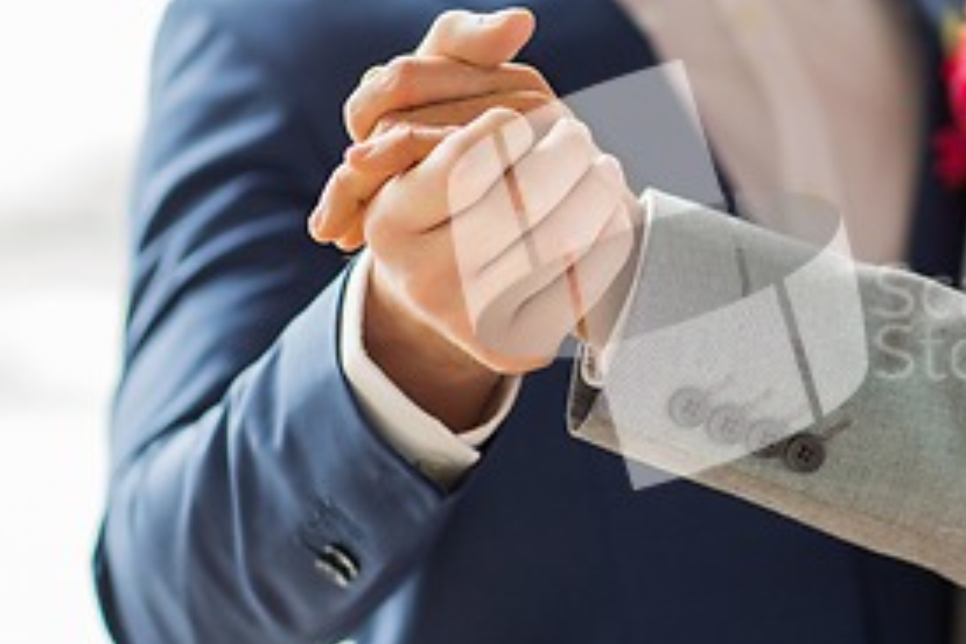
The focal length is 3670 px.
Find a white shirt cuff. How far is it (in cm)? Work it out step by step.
Pixel: (404, 411)
Opposite edges: (341, 302), (467, 470)
Apparent size = sqrt((467 - 341)^2 + (470 - 302)^2) = 210 px
Real size ≈ 8.6 cm
Depth = focal length * real size / apparent size = 3670 * 8.6 / 210 = 150.3 cm
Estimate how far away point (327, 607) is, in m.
1.59
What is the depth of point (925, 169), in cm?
182.7
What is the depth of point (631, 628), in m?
1.71
